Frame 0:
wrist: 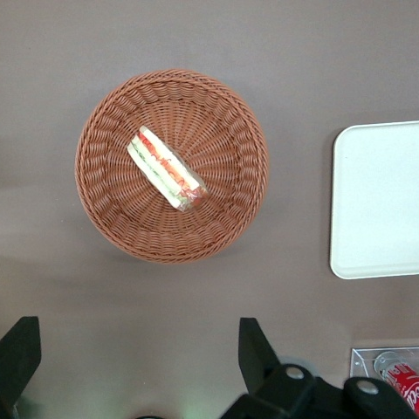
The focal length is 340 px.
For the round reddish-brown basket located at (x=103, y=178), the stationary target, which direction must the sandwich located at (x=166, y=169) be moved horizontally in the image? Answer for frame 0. Left
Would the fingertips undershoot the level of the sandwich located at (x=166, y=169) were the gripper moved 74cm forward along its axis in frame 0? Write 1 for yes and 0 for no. 0
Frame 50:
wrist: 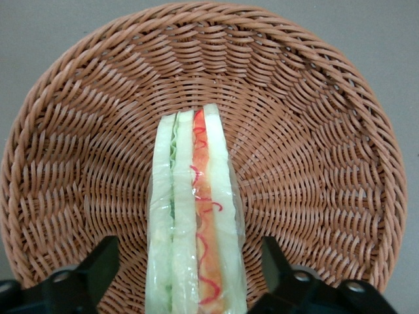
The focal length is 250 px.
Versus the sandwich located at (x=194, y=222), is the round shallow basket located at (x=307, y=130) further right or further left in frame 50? Right
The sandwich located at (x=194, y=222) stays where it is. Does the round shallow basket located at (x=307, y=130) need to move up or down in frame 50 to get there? Down
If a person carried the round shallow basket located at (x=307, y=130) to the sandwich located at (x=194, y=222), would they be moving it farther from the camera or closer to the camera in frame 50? Closer
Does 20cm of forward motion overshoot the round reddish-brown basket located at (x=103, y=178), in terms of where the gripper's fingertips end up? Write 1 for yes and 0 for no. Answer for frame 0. 0
